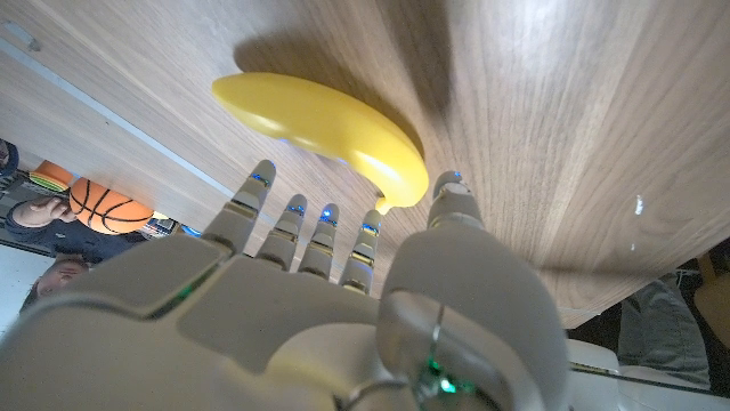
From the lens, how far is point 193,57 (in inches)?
6.12

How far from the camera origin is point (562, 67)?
0.117 meters

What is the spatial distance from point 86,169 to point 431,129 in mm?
484

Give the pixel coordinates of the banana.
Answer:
(325, 126)

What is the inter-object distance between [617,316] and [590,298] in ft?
3.340

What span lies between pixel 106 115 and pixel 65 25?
95 millimetres

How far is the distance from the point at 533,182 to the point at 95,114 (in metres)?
0.381

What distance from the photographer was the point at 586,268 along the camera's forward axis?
29.9cm

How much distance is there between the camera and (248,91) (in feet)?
0.448

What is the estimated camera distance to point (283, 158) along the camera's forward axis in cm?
23.1

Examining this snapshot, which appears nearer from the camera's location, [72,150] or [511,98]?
[511,98]

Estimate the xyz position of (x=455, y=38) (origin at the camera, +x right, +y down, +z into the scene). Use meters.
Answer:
(0.044, -0.073, 0.116)

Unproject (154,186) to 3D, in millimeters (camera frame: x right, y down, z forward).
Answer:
(-297, -33, 366)

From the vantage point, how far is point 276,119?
5.35 inches

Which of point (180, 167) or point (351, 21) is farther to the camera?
point (180, 167)

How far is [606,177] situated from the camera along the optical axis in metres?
0.169

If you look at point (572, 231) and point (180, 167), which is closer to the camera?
point (572, 231)

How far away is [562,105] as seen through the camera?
0.132m
